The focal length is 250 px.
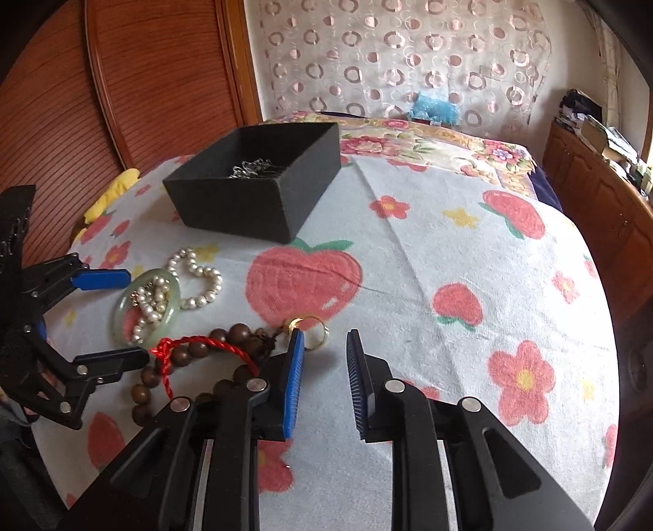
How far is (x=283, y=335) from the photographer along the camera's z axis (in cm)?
13.7

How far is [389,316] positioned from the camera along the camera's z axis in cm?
14.4

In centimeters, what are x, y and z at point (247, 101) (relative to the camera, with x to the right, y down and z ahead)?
(-67.8, -152.0, 174.7)

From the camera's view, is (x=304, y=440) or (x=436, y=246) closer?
(x=304, y=440)

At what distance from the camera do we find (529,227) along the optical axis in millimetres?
185

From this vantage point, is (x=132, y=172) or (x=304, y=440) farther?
(x=132, y=172)

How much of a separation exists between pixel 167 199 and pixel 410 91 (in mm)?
1952

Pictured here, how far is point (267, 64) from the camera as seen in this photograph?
5.144 feet

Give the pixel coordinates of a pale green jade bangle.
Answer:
(123, 315)

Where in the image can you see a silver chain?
(250,169)

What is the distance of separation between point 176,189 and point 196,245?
0.180ft

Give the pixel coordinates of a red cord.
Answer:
(191,341)

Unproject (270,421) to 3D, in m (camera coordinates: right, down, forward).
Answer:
(-0.017, 0.044, 0.066)

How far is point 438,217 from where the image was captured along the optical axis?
0.199m

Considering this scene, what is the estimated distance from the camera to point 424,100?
4.778 feet

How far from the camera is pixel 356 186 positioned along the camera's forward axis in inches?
9.33

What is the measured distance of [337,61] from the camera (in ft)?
4.680

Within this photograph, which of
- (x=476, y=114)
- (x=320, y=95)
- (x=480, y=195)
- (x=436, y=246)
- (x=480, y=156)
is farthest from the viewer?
(x=320, y=95)

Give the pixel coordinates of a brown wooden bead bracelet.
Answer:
(229,332)

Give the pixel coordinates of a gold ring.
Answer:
(313, 326)

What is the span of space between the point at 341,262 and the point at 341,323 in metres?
0.048

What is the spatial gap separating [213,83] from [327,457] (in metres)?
1.391

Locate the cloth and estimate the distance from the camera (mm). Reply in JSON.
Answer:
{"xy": [449, 254], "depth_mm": 171}
